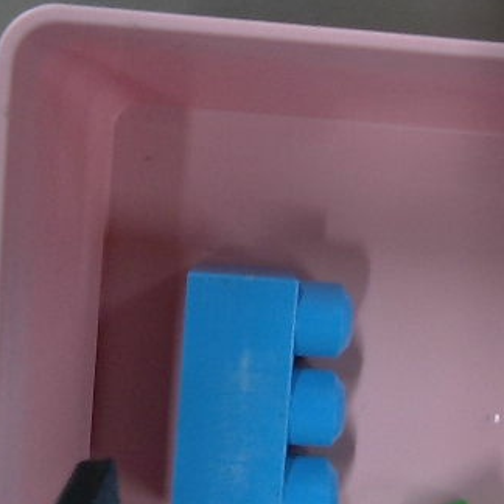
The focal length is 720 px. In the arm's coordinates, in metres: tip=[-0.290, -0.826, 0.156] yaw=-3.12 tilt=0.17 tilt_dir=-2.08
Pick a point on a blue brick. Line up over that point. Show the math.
Blue brick: pixel (249, 403)
Spot straight below the gripper: (297, 372)
Error right in the image ≈ -0.018 m
Error up in the image ≈ -0.010 m
Image right, in the arm's axes = (cos(yaw), sin(yaw)) = (cos(-3.12), sin(-3.12)) = (-1.000, -0.022)
Image up, in the arm's axes = (-sin(yaw), cos(yaw)) = (0.022, -1.000)
Move = error right * image right + error up * image up = -0.018 * (-1.000, -0.022) + (-0.010) * (0.022, -1.000) = (0.018, 0.010) m
Goal = tip + move = (-0.290, -0.826) + (0.018, 0.010) = (-0.272, -0.816) m
Distance to move = sqrt(0.018^2 + 0.010^2) = 0.021 m
Lined up to begin with (within 0.02 m)? 0.021 >= 0.02, so no
